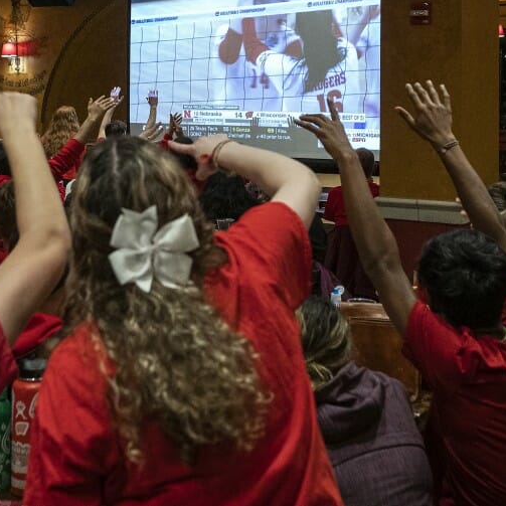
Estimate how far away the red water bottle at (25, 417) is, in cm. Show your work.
Edge pixels: (36, 356), (12, 494)
Actual size ≈ 27.6 cm
Size in pixels = sqrt((36 - 12)^2 + (494 - 356)^2) = 140 px
Focal length ≈ 1000 px
Distance from the camera = focal length * actual size / size in pixels = 1000 * 27.6 / 140 = 197.1 cm
